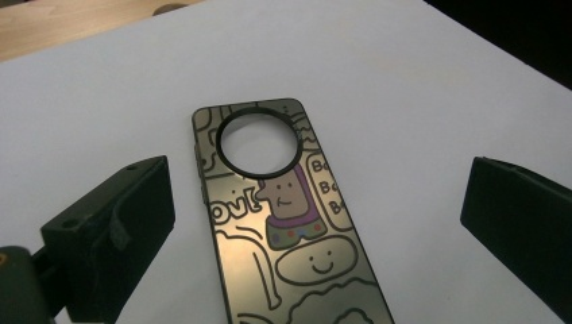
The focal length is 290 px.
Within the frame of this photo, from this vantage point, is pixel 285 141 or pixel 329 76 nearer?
pixel 285 141

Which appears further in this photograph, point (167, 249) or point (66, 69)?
point (66, 69)

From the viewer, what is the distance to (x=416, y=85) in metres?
0.261

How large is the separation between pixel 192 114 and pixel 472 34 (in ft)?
1.030

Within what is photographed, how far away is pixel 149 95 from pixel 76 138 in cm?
5.5

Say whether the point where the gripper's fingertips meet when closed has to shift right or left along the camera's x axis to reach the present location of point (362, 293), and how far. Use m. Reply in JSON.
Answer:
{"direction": "right", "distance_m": 0.029}

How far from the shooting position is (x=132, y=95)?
8.25 inches

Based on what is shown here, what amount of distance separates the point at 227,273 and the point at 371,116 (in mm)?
160

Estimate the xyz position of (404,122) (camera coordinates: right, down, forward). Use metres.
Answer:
(0.095, -0.032, 0.236)

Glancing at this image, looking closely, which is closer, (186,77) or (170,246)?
(170,246)

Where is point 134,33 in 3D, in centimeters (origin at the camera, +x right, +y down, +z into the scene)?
(-12.7, -10.8, 24.4)

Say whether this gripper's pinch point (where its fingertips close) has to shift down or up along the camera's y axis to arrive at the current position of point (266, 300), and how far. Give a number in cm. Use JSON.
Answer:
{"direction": "down", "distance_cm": 6.5}

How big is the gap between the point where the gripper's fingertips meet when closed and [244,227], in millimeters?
66

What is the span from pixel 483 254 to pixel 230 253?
15.8 cm

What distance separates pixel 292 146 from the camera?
0.678ft

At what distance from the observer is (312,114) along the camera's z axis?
0.740 ft

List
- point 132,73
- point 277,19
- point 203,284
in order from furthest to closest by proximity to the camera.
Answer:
point 277,19 → point 132,73 → point 203,284

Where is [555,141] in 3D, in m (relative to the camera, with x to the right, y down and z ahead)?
(0.229, -0.018, 0.247)

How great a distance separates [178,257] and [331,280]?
0.082m

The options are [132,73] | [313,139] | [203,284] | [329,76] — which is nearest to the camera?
[203,284]

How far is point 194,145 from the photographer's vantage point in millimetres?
185

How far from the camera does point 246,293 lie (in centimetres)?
14.2

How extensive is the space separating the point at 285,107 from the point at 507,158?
180 mm

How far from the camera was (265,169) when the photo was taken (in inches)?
7.62

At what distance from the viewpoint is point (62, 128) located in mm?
187

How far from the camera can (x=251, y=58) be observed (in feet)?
0.816

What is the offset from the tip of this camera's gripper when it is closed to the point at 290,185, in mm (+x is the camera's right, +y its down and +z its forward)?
(-7, 12, 65)
